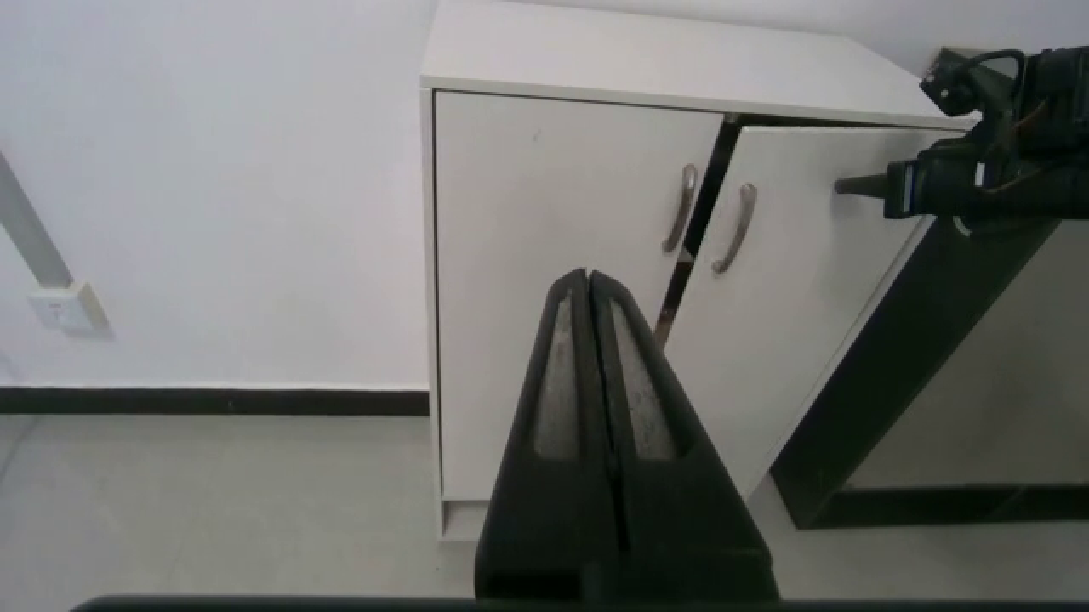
Can you tell how far the wall socket at (65,306) is from the camera? Answer: Its depth is about 885 millimeters.
Can you tell how far the metal handle at (720,266) is from the camera? Answer: Its depth is about 592 millimeters.
Estimate the wall socket at (65,306)'s real width, not how big it looks in the image. Answer: Maybe 98 millimeters.
